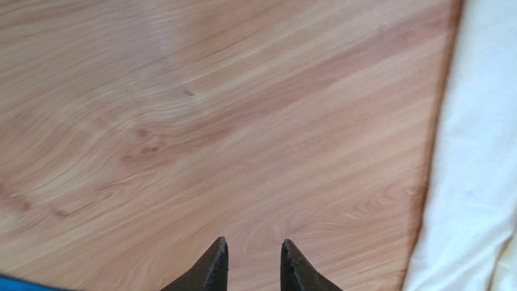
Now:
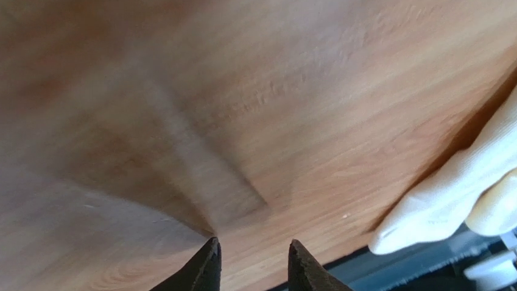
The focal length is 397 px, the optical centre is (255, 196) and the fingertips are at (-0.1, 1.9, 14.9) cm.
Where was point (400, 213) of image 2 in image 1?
[412, 280]
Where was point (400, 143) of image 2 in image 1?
[379, 200]
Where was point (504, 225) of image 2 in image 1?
out of view
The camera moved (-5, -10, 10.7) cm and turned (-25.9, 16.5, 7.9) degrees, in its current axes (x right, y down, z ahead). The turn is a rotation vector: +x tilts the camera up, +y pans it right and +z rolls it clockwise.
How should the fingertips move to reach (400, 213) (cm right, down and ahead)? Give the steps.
In image 1: (412, 280)
Lens distortion: small
Without the rotation = (412, 280) rotated by (25.9, -16.5, -7.9) degrees = (288, 83)
Disparity in y = 83 - 213 = -130 px
Pixels from centre = 83 - 196 = -113 px
Depth = (focal length × move down - pixels from centre × move ahead) / disparity = (397 × (-10) - (-113) × 10.7) / (-130) = (-3970 - (-1209.1)) / (-130) = -2760.9 / (-130) = 21.2 cm
Right of the camera = (x - centre x) × depth / focal length = (400 - 255) × 21.2 / 397 = 7.7 cm
Down from the camera = (y - centre y) × depth / focal length = (213 - 196) × 21.2 / 397 = 0.9 cm
Offset = (right, down, depth) - fingertips = (7.7, 0.9, 21.2) - (-0.1, 1.9, 14.9) = (7.8, -1.0, 6.3) cm
If I closed now, would that point be between the fingertips? no
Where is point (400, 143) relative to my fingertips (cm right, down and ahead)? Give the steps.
In image 1: (379, 200)
Lens distortion: small
Without the rotation = (379, 200) rotated by (25.9, -16.5, -7.9) degrees = (252, 1)
Disparity in x = 252 - 400 = -148 px
Pixels from centre = 252 - 255 = -3 px
Depth = (focal length × move right - pixels from centre × move ahead) / disparity = (397 × (-5) - (-3) × 10.7) / (-148) = (-1985 - (-32.1)) / (-148) = -1952.9 / (-148) = 13.2 cm
Right of the camera = (x - centre x) × depth / focal length = (400 - 255) × 13.2 / 397 = 4.8 cm
Down from the camera = (y - centre y) × depth / focal length = (143 - 196) × 13.2 / 397 = -1.8 cm
Offset = (right, down, depth) - fingertips = (4.8, -1.8, 13.2) - (-0.1, 1.9, 14.9) = (4.9, -3.7, -1.7) cm
If I closed now, would that point be between the fingertips? no
